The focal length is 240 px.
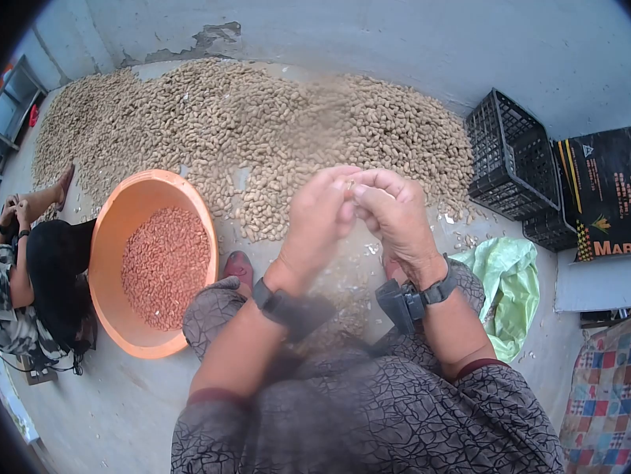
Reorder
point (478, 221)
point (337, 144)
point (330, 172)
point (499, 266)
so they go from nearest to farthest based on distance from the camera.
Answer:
point (330, 172) < point (499, 266) < point (337, 144) < point (478, 221)

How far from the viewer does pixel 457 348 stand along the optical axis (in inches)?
10.08

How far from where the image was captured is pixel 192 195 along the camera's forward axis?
21.89 inches

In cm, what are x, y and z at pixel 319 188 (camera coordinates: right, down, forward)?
(0.5, -5.2, 25.7)

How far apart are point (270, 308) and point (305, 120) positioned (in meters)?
0.660

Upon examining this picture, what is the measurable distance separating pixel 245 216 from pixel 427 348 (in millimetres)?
615

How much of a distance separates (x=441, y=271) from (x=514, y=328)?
25.93 inches

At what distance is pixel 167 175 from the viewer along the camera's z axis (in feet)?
1.836

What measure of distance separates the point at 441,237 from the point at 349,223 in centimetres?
68.7

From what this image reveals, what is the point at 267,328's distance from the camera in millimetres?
239

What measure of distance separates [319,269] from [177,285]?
0.577 meters

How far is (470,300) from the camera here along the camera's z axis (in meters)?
0.304

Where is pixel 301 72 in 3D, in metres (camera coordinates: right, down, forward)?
(-0.079, -0.758, 0.936)

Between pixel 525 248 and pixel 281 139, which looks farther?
pixel 281 139

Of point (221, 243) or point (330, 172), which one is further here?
point (221, 243)

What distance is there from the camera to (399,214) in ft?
0.734

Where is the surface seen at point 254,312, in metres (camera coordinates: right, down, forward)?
(-0.065, 0.078, 0.241)

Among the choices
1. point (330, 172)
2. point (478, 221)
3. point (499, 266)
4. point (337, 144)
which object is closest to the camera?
point (330, 172)

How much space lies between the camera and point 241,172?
0.786 metres

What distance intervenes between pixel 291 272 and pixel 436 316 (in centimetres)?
18.4

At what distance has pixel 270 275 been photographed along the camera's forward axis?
9.60 inches

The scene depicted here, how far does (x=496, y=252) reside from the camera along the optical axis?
1.783ft

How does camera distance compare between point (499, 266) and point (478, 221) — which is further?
point (478, 221)
